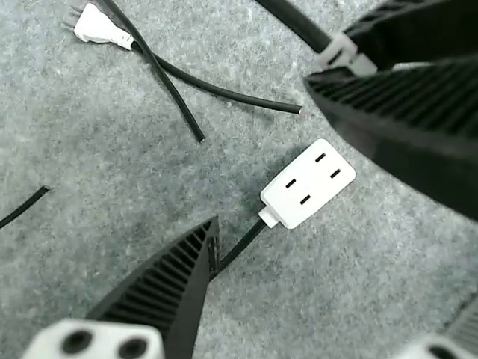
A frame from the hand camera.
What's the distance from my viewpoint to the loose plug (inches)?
8.9 in.
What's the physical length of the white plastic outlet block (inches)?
2.2 in.
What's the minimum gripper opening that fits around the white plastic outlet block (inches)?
1.1 in.
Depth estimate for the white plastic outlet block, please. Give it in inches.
7.2 in.
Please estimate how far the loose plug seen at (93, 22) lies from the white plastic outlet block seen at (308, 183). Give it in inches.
7.0 in.
